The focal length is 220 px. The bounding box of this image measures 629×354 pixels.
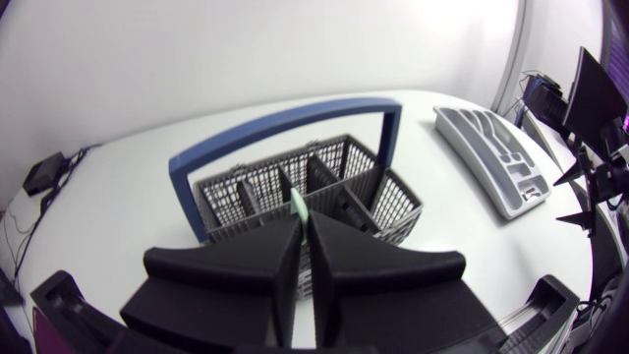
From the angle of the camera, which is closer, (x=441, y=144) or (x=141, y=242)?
(x=141, y=242)

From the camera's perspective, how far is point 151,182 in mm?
387

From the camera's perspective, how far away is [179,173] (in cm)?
13.4

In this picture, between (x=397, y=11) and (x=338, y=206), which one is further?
(x=397, y=11)

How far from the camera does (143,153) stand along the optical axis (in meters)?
0.455

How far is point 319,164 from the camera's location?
0.940ft

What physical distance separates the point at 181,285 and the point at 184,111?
0.639 m

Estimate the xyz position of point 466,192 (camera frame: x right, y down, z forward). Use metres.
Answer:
(0.333, 0.066, 0.371)

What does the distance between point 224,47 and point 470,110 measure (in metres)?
0.720

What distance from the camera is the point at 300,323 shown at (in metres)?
0.219

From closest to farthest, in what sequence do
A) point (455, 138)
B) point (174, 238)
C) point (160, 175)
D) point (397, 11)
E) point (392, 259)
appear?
1. point (392, 259)
2. point (174, 238)
3. point (160, 175)
4. point (455, 138)
5. point (397, 11)

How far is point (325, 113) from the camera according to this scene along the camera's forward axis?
0.160 meters

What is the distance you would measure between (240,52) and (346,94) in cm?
34.9

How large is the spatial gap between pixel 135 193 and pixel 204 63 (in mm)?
360

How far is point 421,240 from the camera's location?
0.989 feet

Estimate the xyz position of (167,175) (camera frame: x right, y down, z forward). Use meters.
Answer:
(-0.288, 0.032, 0.403)

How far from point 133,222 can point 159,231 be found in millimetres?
72

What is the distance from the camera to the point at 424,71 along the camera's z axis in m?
0.730

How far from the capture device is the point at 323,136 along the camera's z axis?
1.645 ft

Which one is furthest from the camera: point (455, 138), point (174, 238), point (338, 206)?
point (455, 138)

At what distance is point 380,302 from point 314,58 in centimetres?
64.1

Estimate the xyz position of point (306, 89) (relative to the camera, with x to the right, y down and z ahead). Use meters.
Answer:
(0.003, -0.213, 0.651)
